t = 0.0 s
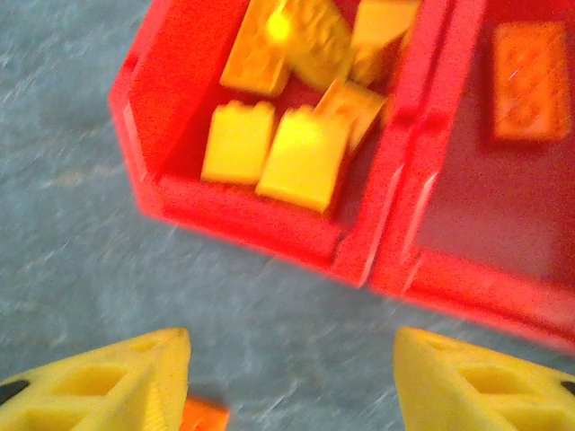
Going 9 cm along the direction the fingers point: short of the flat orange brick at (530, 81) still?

yes

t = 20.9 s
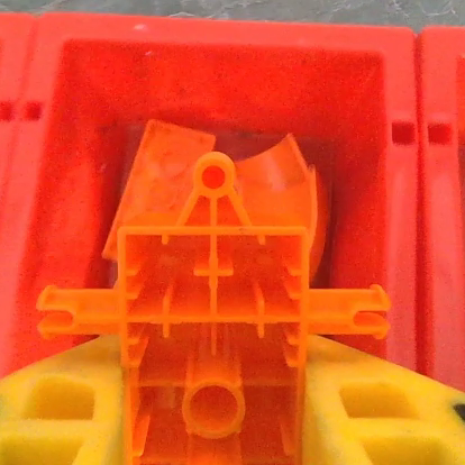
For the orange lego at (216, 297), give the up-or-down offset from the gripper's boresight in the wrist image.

Shift 2.5 cm up to line up.

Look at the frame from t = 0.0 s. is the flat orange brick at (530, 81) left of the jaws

no

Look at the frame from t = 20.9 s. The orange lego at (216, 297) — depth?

It's 7.3 cm away.

